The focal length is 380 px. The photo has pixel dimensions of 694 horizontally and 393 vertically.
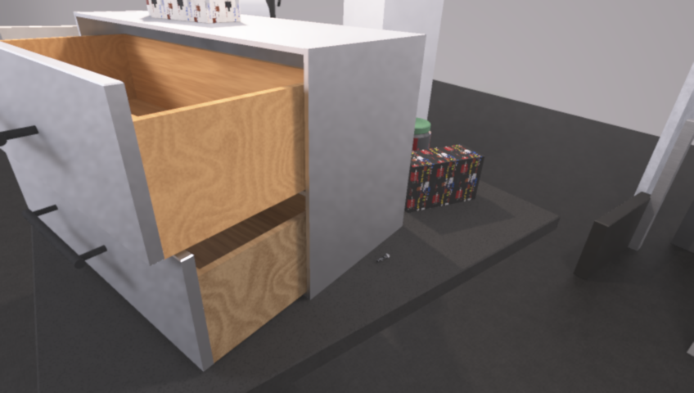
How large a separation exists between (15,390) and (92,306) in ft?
4.033

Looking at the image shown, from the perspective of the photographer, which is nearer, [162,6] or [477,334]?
[162,6]

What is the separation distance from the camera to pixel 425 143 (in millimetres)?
780

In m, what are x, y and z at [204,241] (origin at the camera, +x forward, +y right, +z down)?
(0.568, -0.211, 0.067)

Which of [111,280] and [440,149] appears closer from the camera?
[111,280]

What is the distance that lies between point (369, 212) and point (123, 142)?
0.340 m

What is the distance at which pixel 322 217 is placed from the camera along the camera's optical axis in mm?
445

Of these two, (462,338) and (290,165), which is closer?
(290,165)

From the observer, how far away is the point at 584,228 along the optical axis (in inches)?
90.23

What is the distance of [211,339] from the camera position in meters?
0.377

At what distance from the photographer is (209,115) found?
0.968ft

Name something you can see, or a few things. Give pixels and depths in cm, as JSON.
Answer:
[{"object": "box", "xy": [443, 177], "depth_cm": 67.8}]

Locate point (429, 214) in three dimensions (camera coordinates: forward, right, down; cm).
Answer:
(68.2, 14.6, 3.1)

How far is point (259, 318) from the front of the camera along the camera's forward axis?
42.7 cm

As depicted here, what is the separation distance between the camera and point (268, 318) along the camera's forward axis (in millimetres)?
441

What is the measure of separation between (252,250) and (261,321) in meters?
0.100

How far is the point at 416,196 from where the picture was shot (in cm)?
67.3

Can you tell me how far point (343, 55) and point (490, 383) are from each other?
135.6 centimetres
